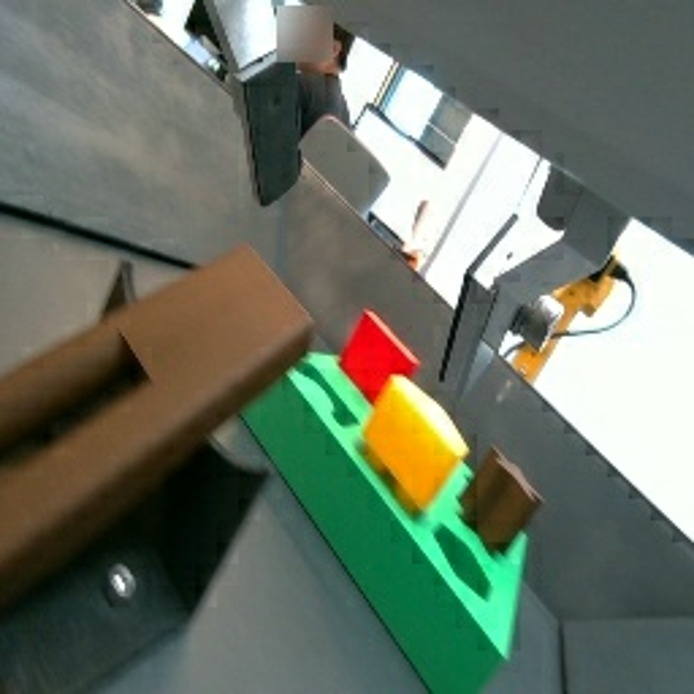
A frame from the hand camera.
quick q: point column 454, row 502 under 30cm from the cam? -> No
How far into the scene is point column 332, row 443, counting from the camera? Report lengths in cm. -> About 31.1cm
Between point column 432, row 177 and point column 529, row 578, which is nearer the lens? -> Point column 529, row 578
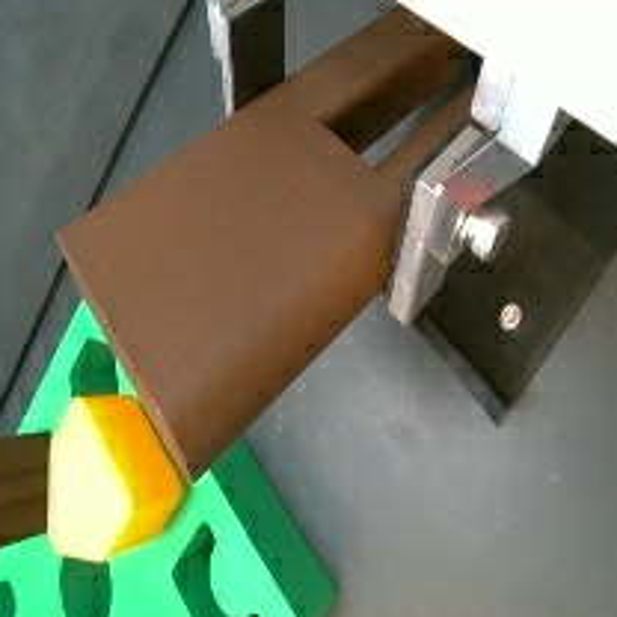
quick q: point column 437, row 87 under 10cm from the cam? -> No
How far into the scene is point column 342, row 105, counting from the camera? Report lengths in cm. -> About 16.4cm
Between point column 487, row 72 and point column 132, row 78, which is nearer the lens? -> Point column 487, row 72
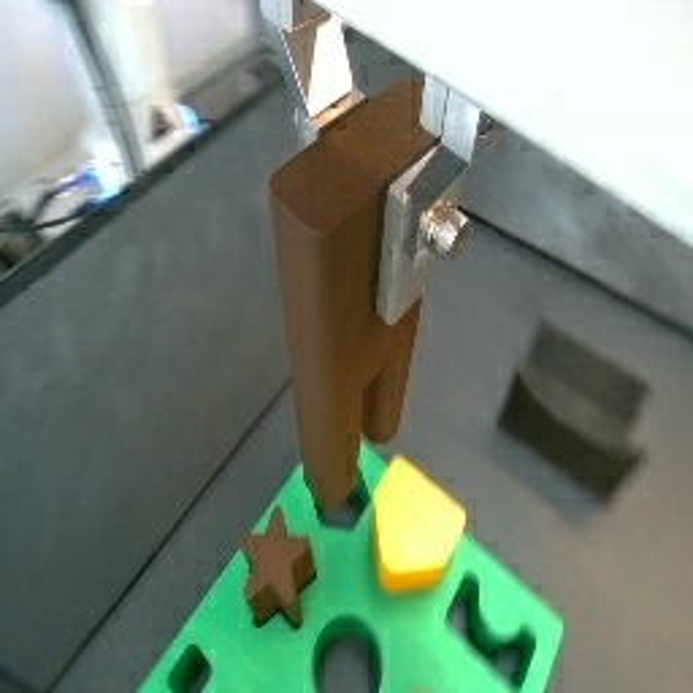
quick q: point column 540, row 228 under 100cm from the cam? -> Yes
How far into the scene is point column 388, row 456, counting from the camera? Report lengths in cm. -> About 44.9cm
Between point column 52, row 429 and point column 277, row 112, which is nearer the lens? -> Point column 52, row 429
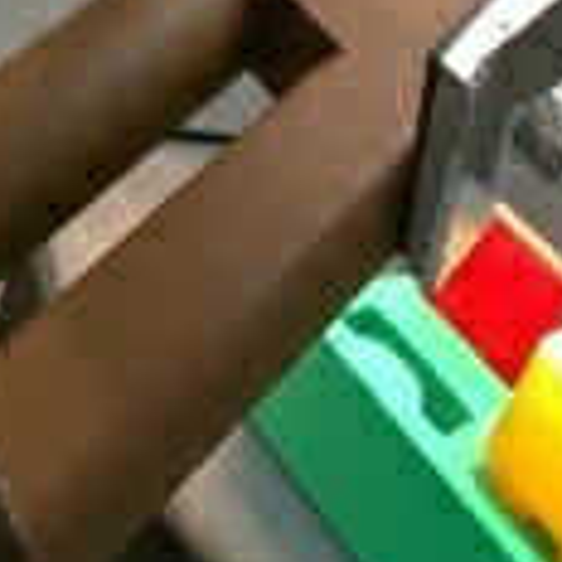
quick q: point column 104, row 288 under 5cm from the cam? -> No
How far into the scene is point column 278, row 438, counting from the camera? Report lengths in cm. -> About 33.2cm
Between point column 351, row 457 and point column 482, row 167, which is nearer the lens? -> Point column 482, row 167
